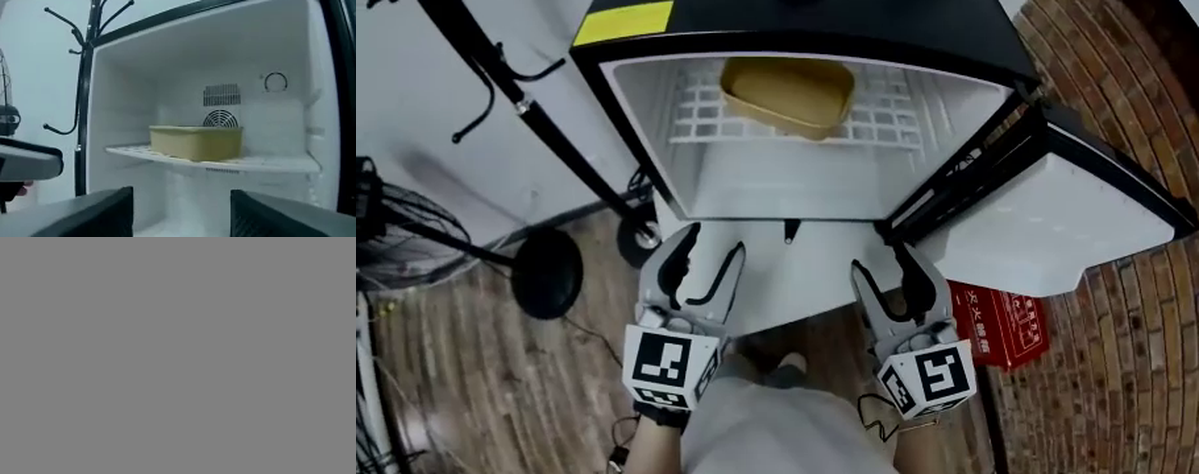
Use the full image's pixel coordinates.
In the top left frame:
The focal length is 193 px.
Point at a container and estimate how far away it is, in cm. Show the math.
Location: (196, 142)
Opposite edges: (195, 160), (196, 127)
Size in the image = sqrt((196 - 195)^2 + (160 - 127)^2) = 33 px
Actual size: about 4.6 cm
Depth = focal length * actual size / size in the image = 193 * 4.6 / 33 = 26.9 cm
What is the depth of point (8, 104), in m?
0.80
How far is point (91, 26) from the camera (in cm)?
68.7
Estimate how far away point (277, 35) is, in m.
0.25
